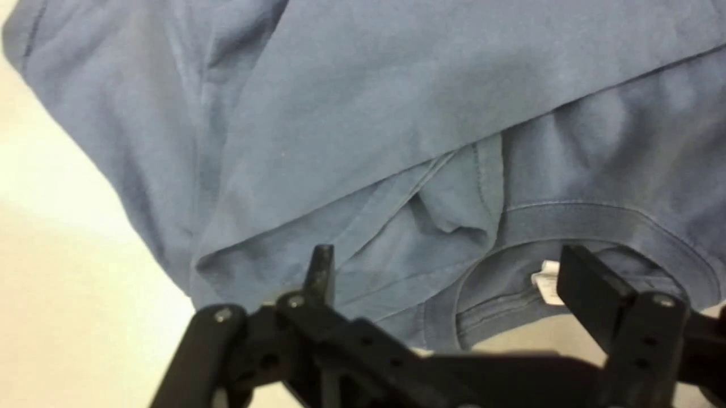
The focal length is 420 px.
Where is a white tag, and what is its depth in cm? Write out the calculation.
Position in the image: (546, 286)
Edges: (544, 261), (549, 305)
Size in pixels = √((549 - 544)² + (305 - 261)²) = 44 px
Actual size ≈ 2.5 cm
Distance = focal length · actual size / size in pixels = 420 · 2.5 / 44 = 23.9 cm
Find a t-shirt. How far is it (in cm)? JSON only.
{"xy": [368, 102], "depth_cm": 20.6}
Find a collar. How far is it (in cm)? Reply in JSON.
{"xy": [584, 217], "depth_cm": 24.3}
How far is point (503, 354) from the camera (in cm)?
9.7
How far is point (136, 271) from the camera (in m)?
0.269
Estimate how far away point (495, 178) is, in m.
0.221
